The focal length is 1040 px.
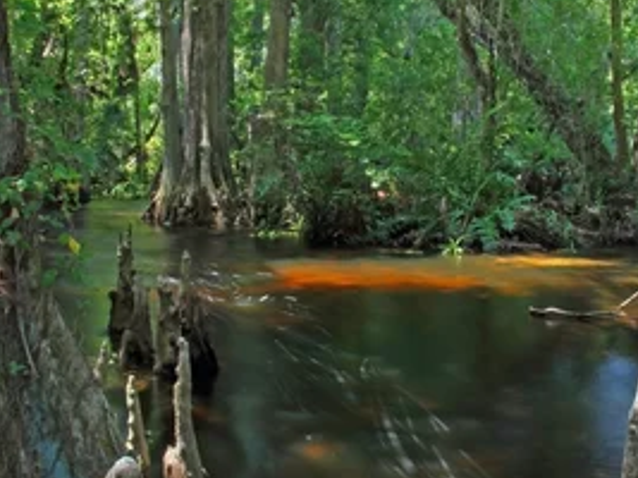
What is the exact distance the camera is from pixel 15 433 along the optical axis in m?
5.17

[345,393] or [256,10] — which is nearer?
[345,393]

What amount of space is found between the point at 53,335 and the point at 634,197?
22.8 metres

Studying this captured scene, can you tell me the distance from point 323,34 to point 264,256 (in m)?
15.6

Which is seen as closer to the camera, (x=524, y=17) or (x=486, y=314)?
(x=486, y=314)

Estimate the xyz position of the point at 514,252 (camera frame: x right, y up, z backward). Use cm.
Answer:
(446, -29, -2345)

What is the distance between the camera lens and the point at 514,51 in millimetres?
26686

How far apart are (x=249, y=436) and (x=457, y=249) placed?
540 inches

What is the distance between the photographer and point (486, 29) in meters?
26.9

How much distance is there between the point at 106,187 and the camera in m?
41.2

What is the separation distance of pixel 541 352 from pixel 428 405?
3048 mm

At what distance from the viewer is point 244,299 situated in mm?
17003

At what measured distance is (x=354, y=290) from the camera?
1788cm

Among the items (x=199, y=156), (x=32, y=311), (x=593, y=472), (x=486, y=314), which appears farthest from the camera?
(x=199, y=156)

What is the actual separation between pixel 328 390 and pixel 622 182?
668 inches

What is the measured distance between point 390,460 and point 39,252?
464 centimetres

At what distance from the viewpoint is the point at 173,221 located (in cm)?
2752

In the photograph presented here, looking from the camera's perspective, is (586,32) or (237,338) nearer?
(237,338)

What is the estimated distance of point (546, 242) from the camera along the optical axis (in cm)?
2407

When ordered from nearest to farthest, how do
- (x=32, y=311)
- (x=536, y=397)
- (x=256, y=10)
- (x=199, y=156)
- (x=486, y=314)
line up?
(x=32, y=311)
(x=536, y=397)
(x=486, y=314)
(x=199, y=156)
(x=256, y=10)

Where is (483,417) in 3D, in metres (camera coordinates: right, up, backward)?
(1.70, -1.84, -10.56)

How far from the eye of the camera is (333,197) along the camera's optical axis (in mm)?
23960

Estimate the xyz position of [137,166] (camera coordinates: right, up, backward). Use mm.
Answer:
(-7139, 2840, -42704)
